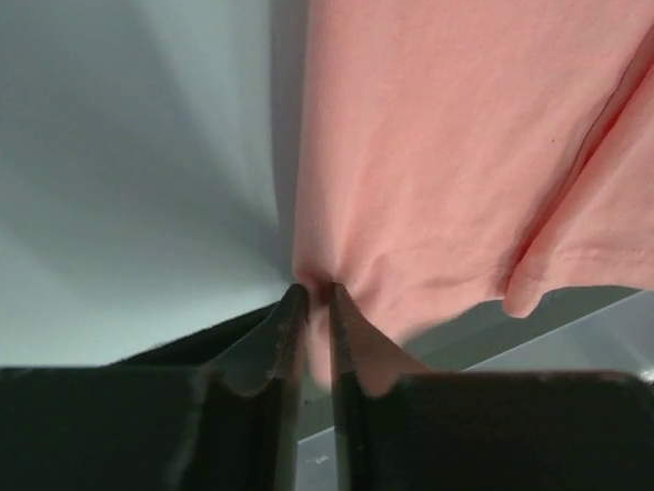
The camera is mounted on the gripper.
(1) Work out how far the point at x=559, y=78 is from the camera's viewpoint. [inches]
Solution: about 4.9 in
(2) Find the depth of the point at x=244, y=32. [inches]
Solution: about 3.6 in
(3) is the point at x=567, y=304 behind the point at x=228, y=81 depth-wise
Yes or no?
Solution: yes
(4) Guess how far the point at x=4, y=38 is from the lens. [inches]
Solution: about 2.9 in
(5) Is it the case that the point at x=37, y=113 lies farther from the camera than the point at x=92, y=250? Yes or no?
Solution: no
